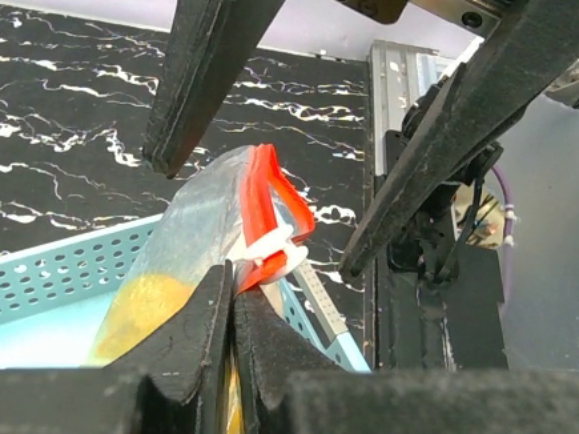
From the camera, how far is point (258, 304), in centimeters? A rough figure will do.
It's 11 cm away.
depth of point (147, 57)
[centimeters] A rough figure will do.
Looks like 67 cm.
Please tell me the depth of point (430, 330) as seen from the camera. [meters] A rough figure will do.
The depth is 0.49 m.
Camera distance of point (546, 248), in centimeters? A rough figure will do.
Maybe 59 cm.
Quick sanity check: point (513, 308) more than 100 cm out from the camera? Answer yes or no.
No
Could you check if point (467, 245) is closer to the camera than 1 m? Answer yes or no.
Yes
